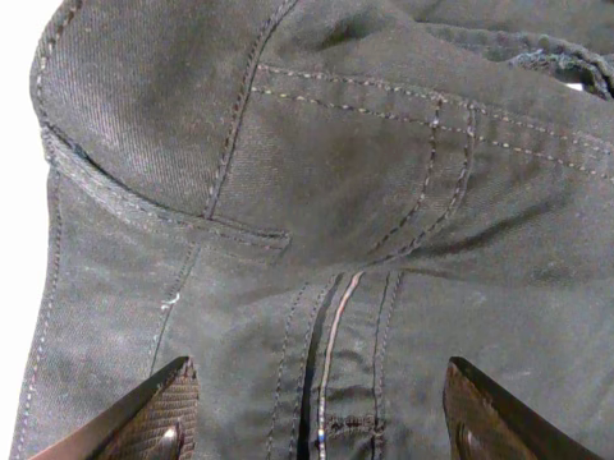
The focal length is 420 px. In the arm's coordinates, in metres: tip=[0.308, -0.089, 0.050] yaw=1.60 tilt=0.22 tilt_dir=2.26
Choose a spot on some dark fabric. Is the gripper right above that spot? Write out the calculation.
Dark fabric: pixel (299, 142)
Spot straight below the gripper: (292, 263)
Offset right in the picture ≈ 0.003 m
Offset up in the picture ≈ 0.046 m
Picture right, in the arm's axes = (cos(yaw), sin(yaw)) = (cos(1.60), sin(1.60)) = (-0.029, 1.000)
Picture up, in the arm's axes = (-sin(yaw), cos(yaw)) = (-1.000, -0.029)
Move = offset right × picture right + offset up × picture up = 0.003 × (-0.029, 1.000) + 0.046 × (-1.000, -0.029) = (-0.046, 0.002) m
Target = tip + move = (0.308, -0.089) + (-0.046, 0.002) = (0.262, -0.087) m
Distance to move = √((-0.046)² + 0.002²) = 0.046 m
Lined up (within 0.02 m)? 0.046 ≥ 0.02, so no
